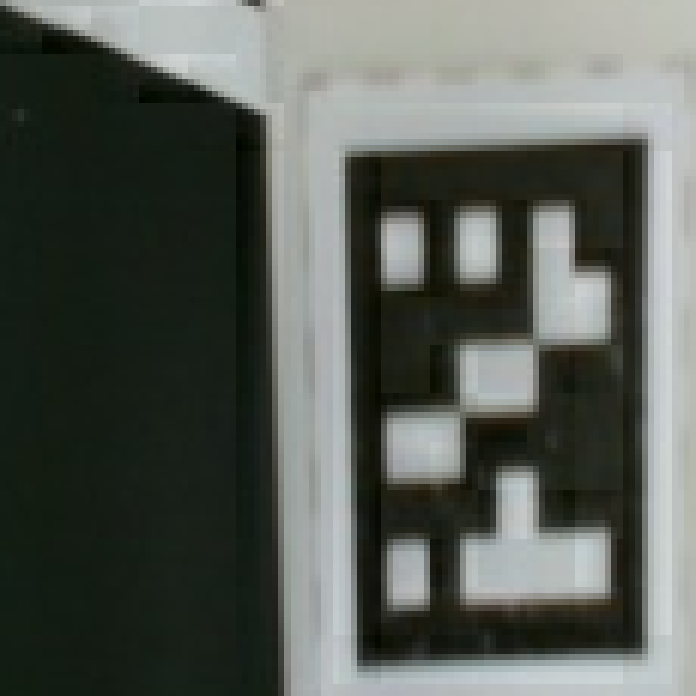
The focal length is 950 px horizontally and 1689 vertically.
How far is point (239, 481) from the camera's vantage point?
0.656 ft

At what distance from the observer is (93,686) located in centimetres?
20.4

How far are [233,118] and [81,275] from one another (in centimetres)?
3.4

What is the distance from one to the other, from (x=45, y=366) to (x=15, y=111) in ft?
0.093

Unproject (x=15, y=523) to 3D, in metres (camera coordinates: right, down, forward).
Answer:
(-0.066, 0.020, 0.200)

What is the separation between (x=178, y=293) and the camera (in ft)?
0.642

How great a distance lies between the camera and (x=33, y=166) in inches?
7.58

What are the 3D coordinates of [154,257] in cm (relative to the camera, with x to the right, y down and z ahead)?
(-3.8, -1.0, 19.5)

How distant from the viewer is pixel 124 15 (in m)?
0.190

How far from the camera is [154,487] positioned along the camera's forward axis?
0.655 ft

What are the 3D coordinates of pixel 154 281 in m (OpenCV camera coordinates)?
(-0.038, -0.008, 0.195)

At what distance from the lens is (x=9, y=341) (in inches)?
7.71

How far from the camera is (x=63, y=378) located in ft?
0.646

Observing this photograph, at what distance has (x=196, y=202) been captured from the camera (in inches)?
7.63
